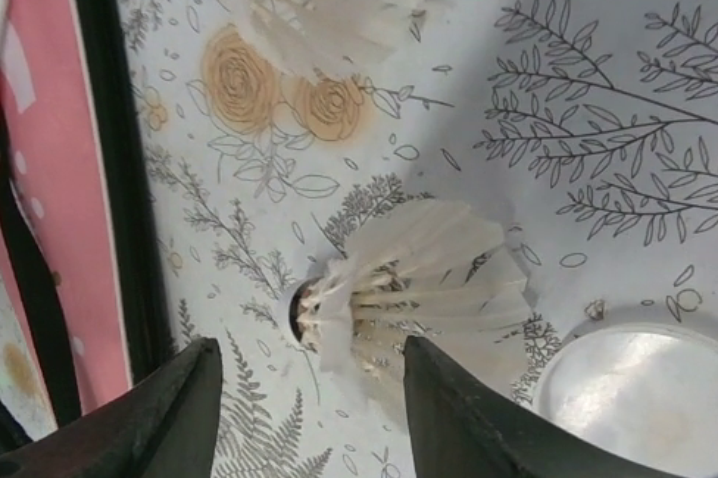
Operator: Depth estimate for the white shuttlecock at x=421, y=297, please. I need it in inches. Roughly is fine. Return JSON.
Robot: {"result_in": 8}
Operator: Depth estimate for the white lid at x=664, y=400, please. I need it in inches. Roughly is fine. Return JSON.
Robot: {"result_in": 7}
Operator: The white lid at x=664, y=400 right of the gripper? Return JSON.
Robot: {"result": true}
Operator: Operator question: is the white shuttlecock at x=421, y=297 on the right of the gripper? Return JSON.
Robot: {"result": true}
